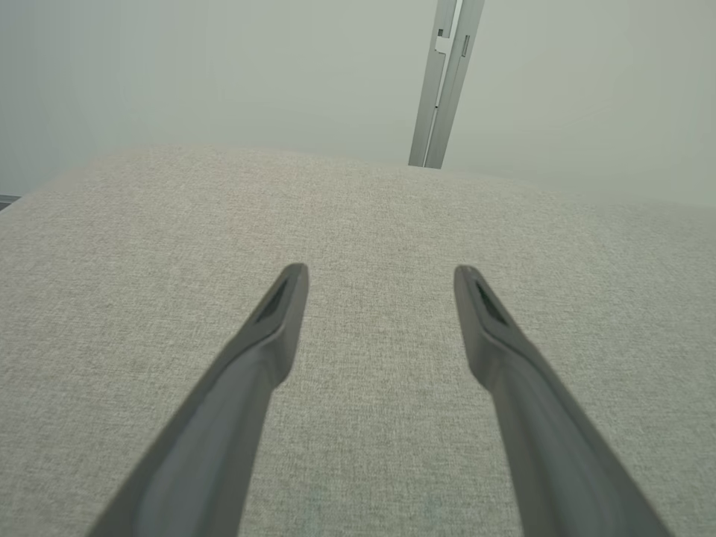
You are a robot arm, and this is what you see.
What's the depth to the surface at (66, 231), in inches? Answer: The surface at (66, 231) sits about 11.1 in away.
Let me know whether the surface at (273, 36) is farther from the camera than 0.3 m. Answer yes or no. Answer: Yes.
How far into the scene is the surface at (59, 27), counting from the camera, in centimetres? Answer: Estimated at 64.4 cm.
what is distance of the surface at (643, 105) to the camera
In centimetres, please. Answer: Close to 66.8 cm.
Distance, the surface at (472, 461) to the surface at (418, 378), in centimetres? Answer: 4.8 cm
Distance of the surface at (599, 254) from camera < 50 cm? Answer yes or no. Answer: Yes.
